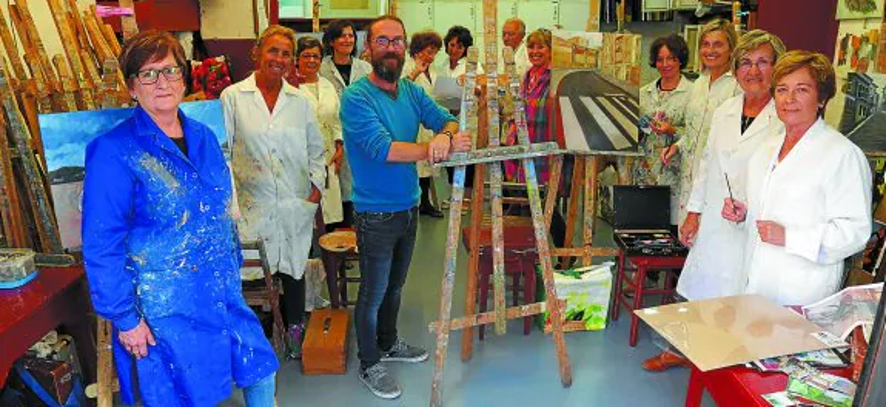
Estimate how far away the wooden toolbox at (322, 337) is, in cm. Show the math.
Endpoints: (325, 308), (325, 374)
Actual span: about 30.3 cm
Apparent span = 374 - 308 = 66 px
Focal length: about 630 px
Depth = focal length * actual span / apparent span = 630 * 30.3 / 66 = 289.2 cm
